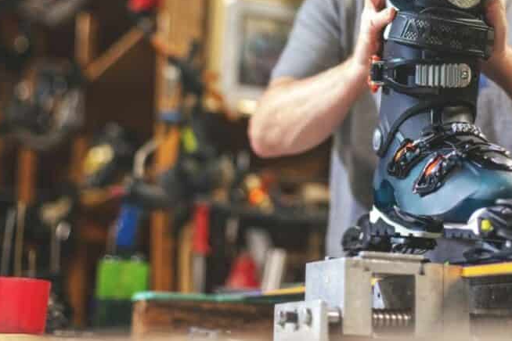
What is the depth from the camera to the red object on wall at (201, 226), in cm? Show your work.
Edge pixels: (200, 203), (200, 255)
Actual span across the view ≈ 13.5 cm
Apparent span = 255 - 203 = 52 px
Focal length ≈ 990 px
Distance = focal length · actual span / apparent span = 990 · 13.5 / 52 = 257.0 cm
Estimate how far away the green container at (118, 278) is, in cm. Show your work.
Edge pixels: (96, 278), (148, 278)
Actual span across the view ≈ 11.6 cm
Apparent span = 148 - 96 = 52 px
Distance = focal length · actual span / apparent span = 990 · 11.6 / 52 = 220.8 cm
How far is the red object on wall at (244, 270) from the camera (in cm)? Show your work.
Edge pixels: (243, 251), (243, 289)
Actual span across the view ≈ 10.3 cm
Apparent span = 289 - 251 = 38 px
Distance = focal length · actual span / apparent span = 990 · 10.3 / 38 = 268.3 cm
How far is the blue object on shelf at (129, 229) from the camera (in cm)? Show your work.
Edge pixels: (131, 203), (122, 250)
Actual span across the view ≈ 12.2 cm
Apparent span = √((131 - 122)² + (250 - 203)²) = 48 px
Distance = focal length · actual span / apparent span = 990 · 12.2 / 48 = 251.6 cm
